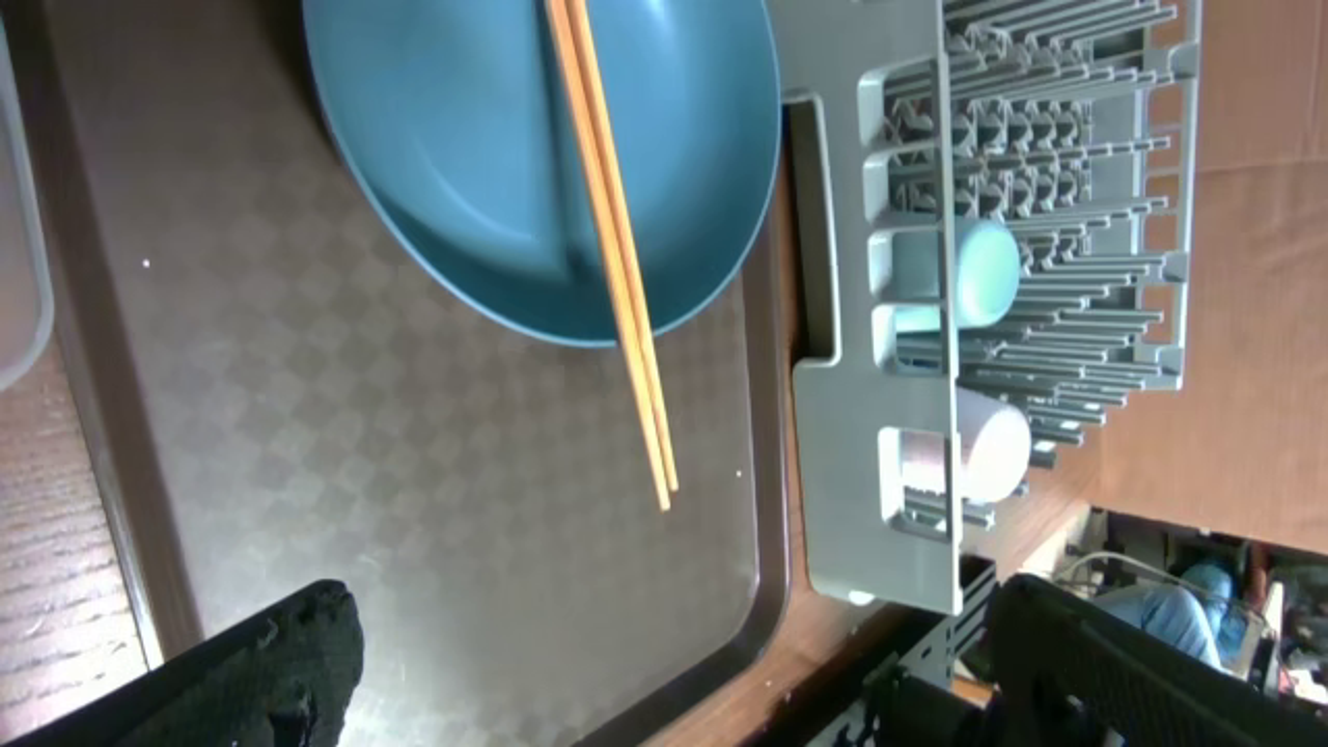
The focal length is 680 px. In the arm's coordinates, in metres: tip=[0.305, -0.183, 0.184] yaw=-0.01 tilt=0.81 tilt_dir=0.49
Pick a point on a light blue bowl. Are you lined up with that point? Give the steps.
Light blue bowl: pixel (436, 69)
Where the gripper would land if lowered vertically: (299, 427)
Gap right in the picture ≈ 0.052 m
Gap up in the picture ≈ 0.132 m
Picture right, in the arm's axes = (cos(yaw), sin(yaw)) = (cos(-0.01), sin(-0.01)) = (1.000, -0.010)
Picture up, in the arm's axes = (-sin(yaw), cos(yaw)) = (0.010, 1.000)
Move = gap right × picture right + gap up × picture up = 0.052 × (1.000, -0.010) + 0.132 × (0.010, 1.000) = (0.053, 0.131) m
Goal = tip + move = (0.305, -0.183) + (0.053, 0.131) = (0.358, -0.052) m
Distance to move = √(0.053² + 0.131²) = 0.141 m
Lined up (within 0.02 m)? 0.141 ≥ 0.02, so no
